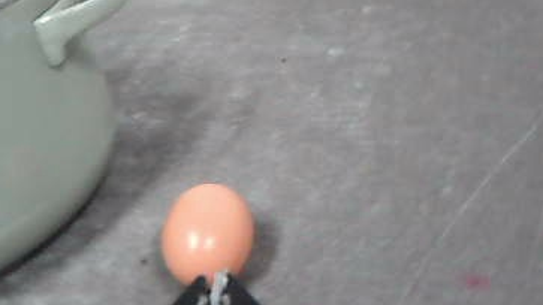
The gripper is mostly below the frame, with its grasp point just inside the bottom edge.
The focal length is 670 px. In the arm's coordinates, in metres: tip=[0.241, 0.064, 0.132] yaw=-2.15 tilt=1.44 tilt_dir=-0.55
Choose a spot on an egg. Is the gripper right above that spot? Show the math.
Egg: pixel (208, 228)
Spot straight below the gripper: below the picture
Gap right in the picture ≈ -0.018 m
Gap up in the picture ≈ 0.150 m
Picture right, in the arm's axes = (cos(yaw), sin(yaw)) = (cos(-2.15), sin(-2.15)) = (-0.547, -0.837)
Picture up, in the arm's axes = (-sin(yaw), cos(yaw)) = (0.837, -0.547)
Move = gap right · picture right + gap up · picture up = -0.018 · (-0.547, -0.837) + 0.150 · (0.837, -0.547) = (0.135, -0.067) m
Target = tip + move = (0.241, 0.064) + (0.135, -0.067) = (0.376, -0.003) m
Length of the move = √(0.135² + (-0.067)²) = 0.151 m
Lined up (within 0.02 m)? 0.151 ≥ 0.02, so no
